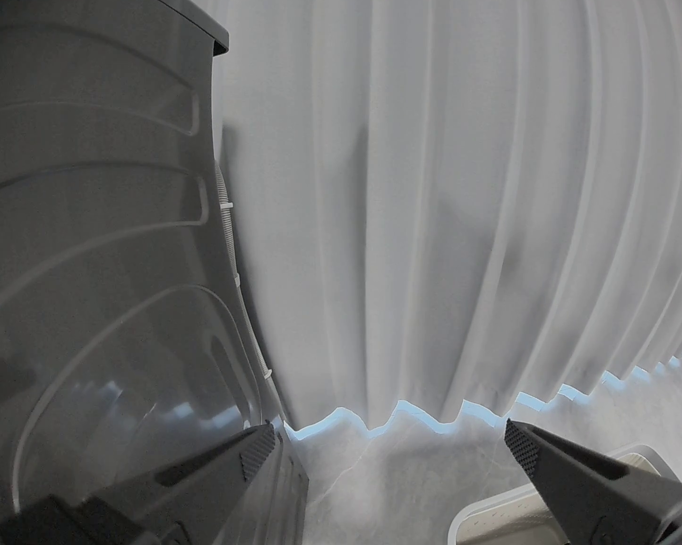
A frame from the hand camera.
Query: Judging from the image, how far is the spot at [400, 506] from the spot at [190, 203] in metres? Answer in JSON.
Result: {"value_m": 0.684}
Query: Judging from the image, how far is the spot at [535, 240] from the spot at [391, 147] in metres? Answer in JSON.
Result: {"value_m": 0.358}
Query: Judging from the image, how far is the spot at [432, 165] from the spot at [593, 258] in metres? Answer in JSON.
Result: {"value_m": 0.473}
Query: What's the z-distance of the spot at [593, 258] from the camera in metres? Answer in JSON.
Result: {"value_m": 0.416}
Query: Which of the spot at [190, 203] and the spot at [400, 506] is the camera farther from? Answer in JSON.
Result: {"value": "spot at [400, 506]"}
